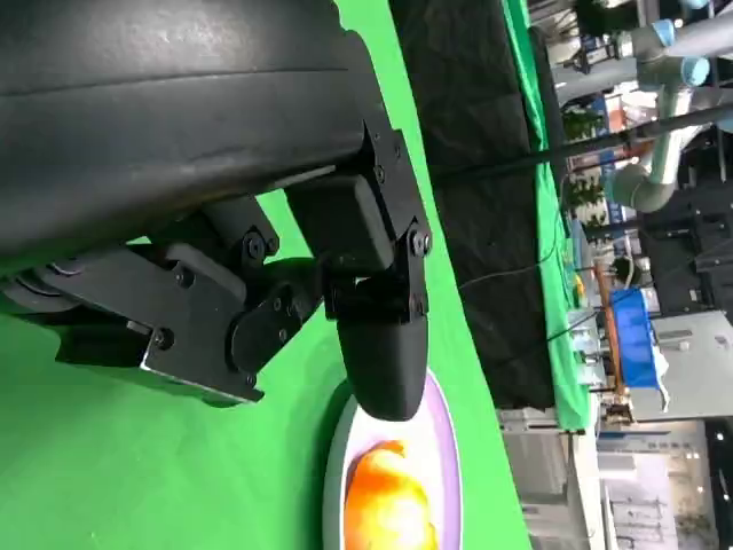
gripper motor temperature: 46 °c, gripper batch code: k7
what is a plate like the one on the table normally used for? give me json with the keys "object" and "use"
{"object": "plate", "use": "holding or serving food"}
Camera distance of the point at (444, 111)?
From the viewpoint of this photo, the point at (444, 111) is 937 millimeters away.
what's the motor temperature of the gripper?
46 °c
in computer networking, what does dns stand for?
domain name system
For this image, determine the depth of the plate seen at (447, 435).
The camera's distance to the plate seen at (447, 435) comes out to 399 millimeters.
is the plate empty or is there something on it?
there's something on it
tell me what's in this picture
a black robot gripper is over a bright green surface near a pale purple plate with an orange-yellow item on it, with a cluttered room in the background.
